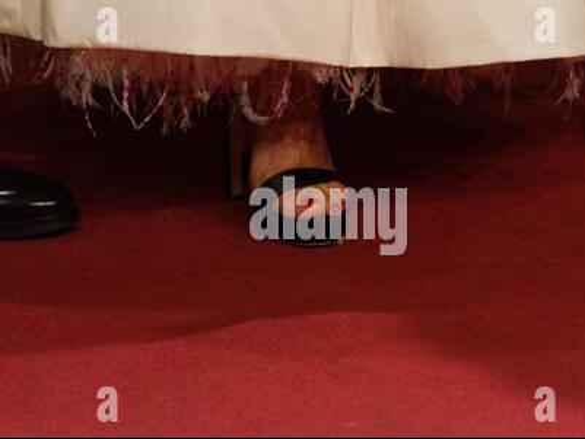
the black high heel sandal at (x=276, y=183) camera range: 155.9 cm
